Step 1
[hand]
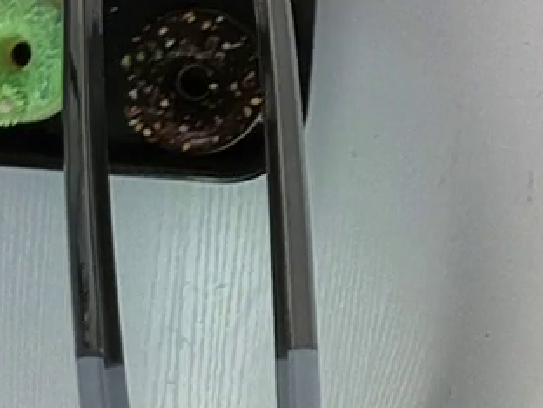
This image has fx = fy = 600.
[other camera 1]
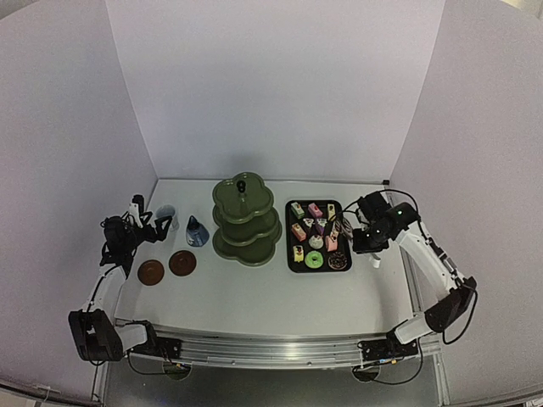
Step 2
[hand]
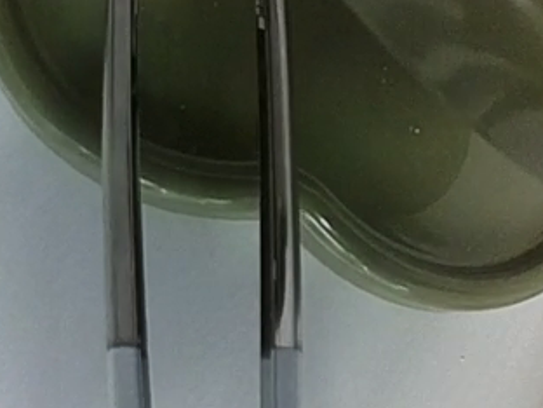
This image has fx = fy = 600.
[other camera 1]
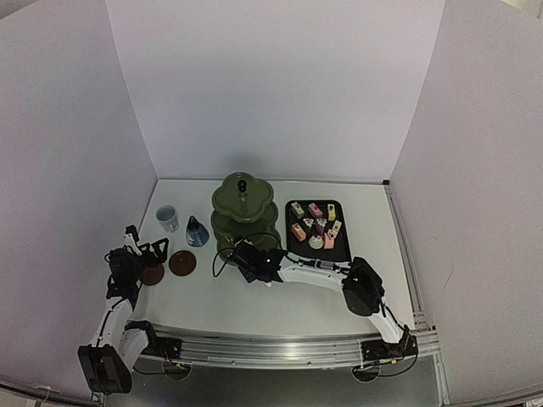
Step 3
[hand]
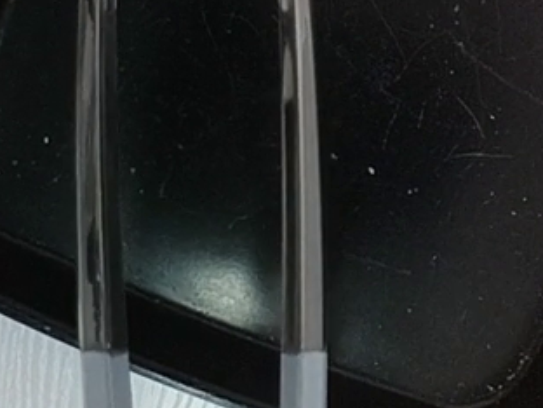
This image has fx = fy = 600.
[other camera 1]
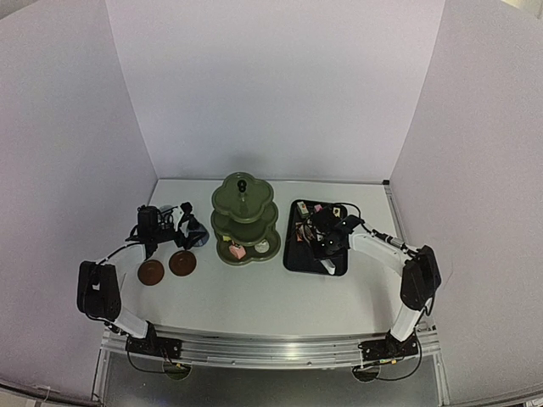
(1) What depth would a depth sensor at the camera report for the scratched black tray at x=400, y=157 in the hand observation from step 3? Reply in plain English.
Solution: 185 mm.
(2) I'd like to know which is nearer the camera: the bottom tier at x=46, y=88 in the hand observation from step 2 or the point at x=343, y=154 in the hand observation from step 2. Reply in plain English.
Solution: It looks like the bottom tier at x=46, y=88 in the hand observation from step 2 is nearer.
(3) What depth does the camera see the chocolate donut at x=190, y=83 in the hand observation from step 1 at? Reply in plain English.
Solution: Roughly 272 mm.
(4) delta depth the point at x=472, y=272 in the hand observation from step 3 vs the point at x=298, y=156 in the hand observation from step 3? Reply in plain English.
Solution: I'd say 105 mm.
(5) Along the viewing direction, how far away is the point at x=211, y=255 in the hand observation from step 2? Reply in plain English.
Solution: I'd say 176 mm.
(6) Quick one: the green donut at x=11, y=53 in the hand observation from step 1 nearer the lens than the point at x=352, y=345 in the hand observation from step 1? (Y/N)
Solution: Y
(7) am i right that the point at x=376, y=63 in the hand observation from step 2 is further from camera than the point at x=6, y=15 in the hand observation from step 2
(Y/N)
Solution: Y
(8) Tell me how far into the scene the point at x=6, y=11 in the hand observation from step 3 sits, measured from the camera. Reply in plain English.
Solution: Looks like 173 mm.
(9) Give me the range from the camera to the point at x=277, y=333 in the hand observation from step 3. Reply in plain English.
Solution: Depth: 197 mm.
